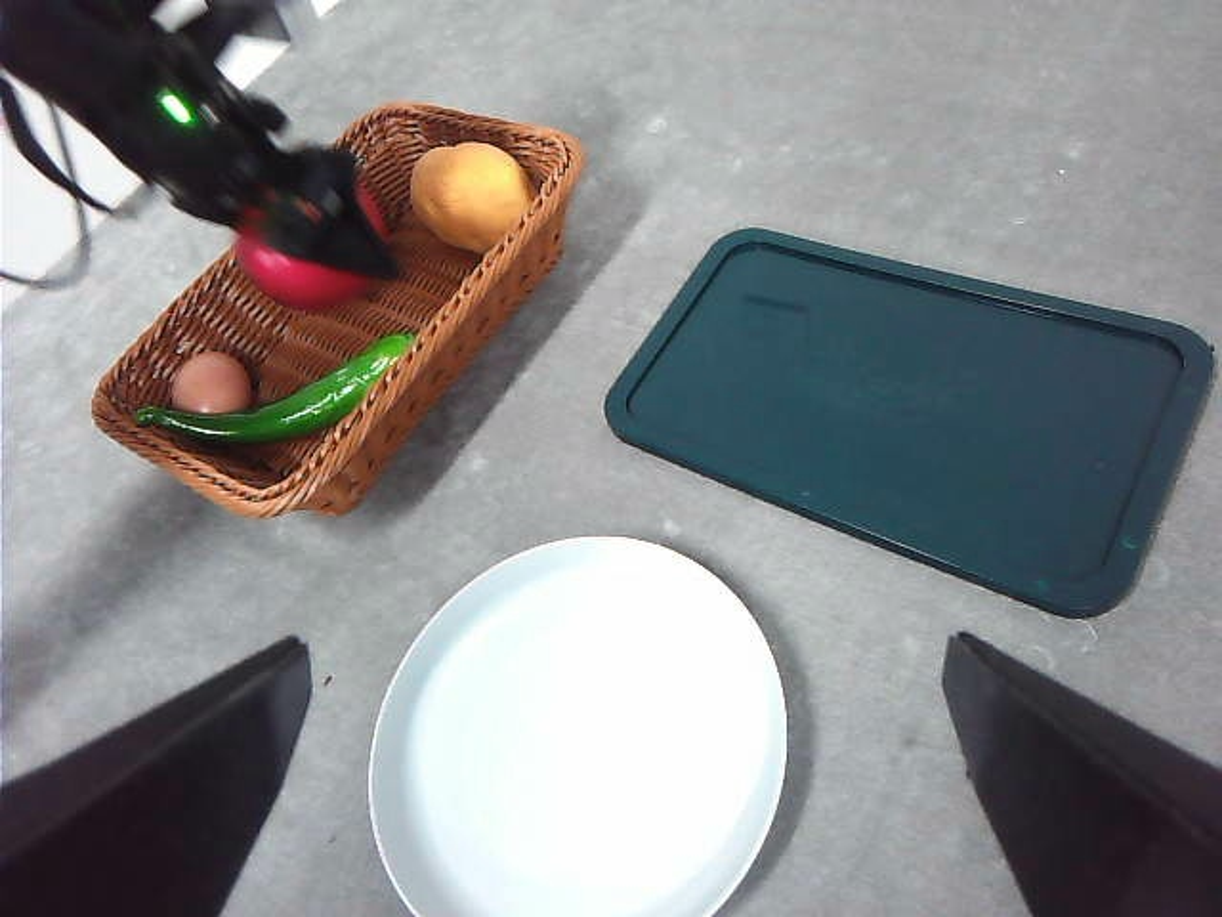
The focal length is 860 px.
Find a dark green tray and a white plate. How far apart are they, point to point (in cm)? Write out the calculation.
Dark green tray: at (990, 430), depth ≈ 41.4 cm
White plate: at (579, 755), depth ≈ 37.6 cm
Offset across the image ≈ 24.2 cm
Depth offset = 41.4 - 37.6 = 3.8 cm
Straight-line distance = sqrt(offset across the image^2 + depth offset^2) = sqrt(24.2^2 + 3.8^2) = 24.5 cm
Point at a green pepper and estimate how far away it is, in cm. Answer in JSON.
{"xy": [329, 400], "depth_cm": 49.0}
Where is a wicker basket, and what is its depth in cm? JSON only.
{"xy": [249, 478], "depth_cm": 46.1}
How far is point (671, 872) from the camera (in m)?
0.342
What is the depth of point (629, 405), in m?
0.477
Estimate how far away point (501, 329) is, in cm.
54.0
